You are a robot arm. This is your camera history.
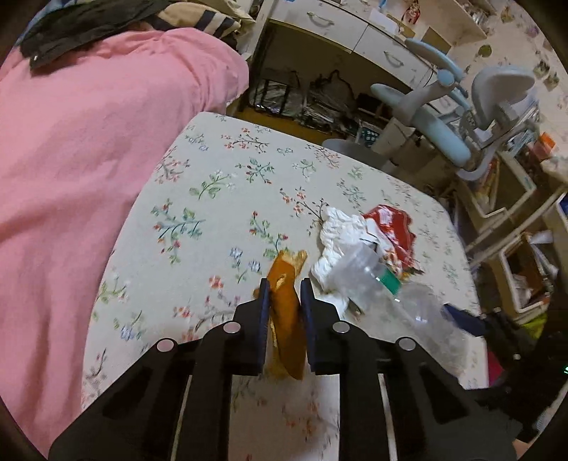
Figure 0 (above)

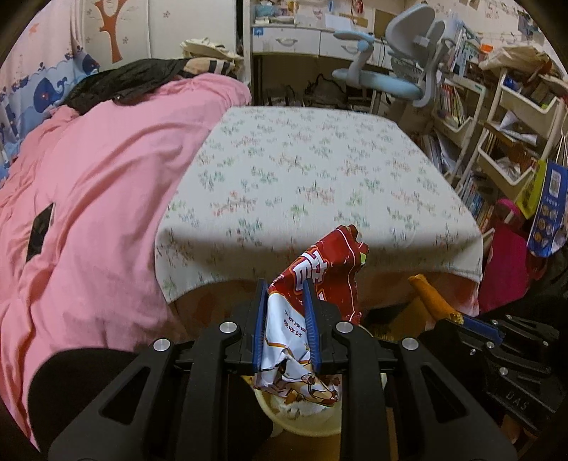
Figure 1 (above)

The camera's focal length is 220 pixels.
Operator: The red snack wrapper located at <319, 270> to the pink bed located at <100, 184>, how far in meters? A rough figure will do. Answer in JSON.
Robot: {"value_m": 0.30}
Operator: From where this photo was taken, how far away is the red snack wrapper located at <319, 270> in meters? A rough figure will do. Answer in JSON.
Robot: {"value_m": 0.13}
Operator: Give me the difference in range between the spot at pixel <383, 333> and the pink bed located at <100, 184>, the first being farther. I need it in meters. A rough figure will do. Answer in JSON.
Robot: {"value_m": 0.29}
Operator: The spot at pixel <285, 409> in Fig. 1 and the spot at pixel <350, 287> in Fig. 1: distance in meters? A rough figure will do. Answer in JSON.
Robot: {"value_m": 0.45}
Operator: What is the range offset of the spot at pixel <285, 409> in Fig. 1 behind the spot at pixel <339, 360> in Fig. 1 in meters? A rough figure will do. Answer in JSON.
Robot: {"value_m": 0.33}
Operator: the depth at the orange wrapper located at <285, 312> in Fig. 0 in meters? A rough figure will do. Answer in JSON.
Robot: {"value_m": 0.12}
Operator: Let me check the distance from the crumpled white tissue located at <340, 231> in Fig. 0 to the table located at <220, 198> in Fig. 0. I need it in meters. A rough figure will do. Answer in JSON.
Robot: {"value_m": 0.11}
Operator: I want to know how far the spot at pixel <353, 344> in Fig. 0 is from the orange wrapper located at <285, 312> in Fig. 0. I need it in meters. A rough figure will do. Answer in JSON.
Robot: {"value_m": 0.05}
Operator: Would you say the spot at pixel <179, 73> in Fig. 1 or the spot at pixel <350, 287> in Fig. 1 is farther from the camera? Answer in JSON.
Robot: {"value": "spot at pixel <179, 73> in Fig. 1"}
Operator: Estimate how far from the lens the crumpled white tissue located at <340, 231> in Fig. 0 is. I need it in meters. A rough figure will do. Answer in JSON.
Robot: {"value_m": 0.18}
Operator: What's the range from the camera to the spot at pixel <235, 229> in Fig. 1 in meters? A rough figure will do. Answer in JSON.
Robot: {"value_m": 0.25}
